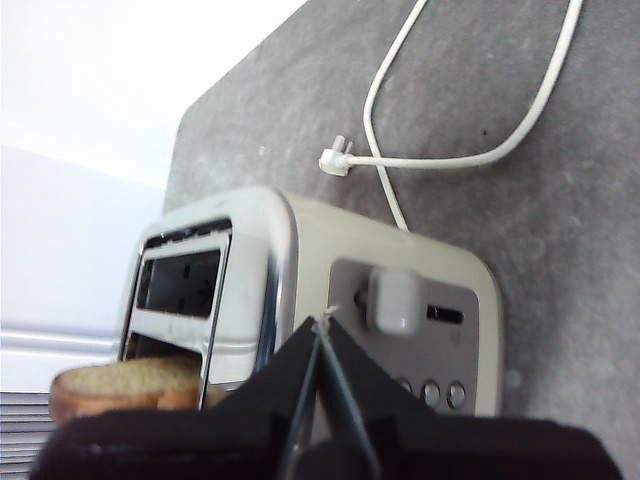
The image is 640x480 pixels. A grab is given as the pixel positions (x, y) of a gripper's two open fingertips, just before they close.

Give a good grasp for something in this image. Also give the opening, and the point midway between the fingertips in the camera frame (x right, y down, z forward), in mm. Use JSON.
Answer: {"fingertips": [[398, 183], [405, 152]], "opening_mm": 29, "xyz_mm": [66, -63, 402]}

